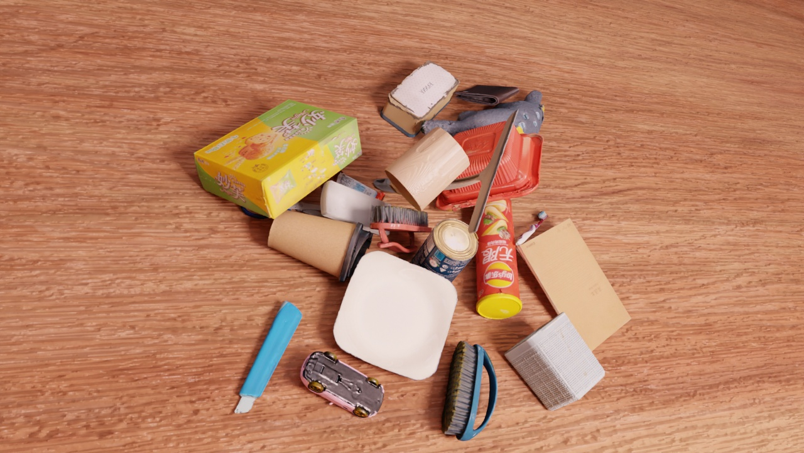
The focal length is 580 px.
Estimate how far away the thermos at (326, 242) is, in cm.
86.3
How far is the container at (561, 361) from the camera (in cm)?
87.9
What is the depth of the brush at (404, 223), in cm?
89.4
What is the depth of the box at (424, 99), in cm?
113.1
